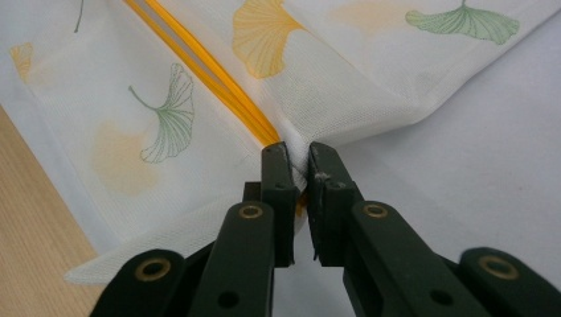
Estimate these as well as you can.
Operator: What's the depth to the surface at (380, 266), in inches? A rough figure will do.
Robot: 2in
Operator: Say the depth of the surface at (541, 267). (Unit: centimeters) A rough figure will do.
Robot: 12cm
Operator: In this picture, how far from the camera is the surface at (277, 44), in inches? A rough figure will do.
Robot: 5in
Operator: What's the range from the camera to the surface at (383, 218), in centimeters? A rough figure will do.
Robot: 7cm
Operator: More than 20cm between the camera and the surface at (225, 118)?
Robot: no
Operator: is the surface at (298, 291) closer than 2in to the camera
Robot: no
